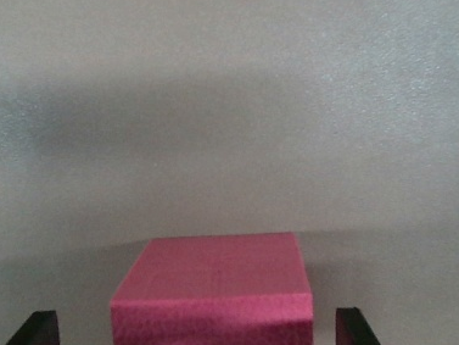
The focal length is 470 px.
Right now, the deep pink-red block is 31 mm from the gripper tips.
